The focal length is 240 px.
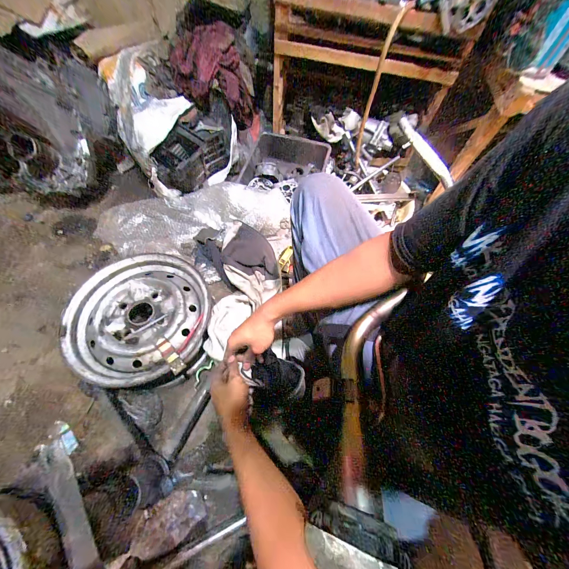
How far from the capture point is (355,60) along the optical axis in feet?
2.59

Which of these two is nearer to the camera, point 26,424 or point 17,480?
point 17,480

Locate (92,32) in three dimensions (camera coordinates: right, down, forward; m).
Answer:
(-0.617, -0.808, 0.775)

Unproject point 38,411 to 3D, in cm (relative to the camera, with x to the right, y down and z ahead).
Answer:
(-63.8, 32.9, 62.6)

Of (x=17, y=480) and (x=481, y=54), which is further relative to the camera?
(x=481, y=54)

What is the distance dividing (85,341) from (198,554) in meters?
0.54

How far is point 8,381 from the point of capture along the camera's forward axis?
648 mm

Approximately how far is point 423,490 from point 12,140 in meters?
1.24

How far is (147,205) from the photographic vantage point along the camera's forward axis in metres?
0.91

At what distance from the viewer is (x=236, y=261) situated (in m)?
0.80

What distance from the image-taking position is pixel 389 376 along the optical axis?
0.39 meters

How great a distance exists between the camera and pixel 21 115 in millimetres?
669

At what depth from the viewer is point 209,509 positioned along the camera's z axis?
0.55 metres

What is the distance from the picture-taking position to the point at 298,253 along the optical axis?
52.8 centimetres

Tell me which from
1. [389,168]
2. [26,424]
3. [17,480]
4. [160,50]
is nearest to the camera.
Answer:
[17,480]

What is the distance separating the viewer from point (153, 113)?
798mm

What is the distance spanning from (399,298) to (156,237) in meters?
0.86

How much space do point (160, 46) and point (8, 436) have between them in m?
1.17

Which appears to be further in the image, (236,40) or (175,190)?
(175,190)

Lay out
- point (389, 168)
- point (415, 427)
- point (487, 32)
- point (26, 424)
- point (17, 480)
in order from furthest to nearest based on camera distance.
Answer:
point (389, 168) > point (487, 32) > point (26, 424) > point (17, 480) > point (415, 427)

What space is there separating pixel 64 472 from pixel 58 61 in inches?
48.42

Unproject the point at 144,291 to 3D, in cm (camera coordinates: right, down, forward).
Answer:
(-38.4, 1.8, 66.2)

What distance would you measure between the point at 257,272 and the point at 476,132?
76.0 centimetres
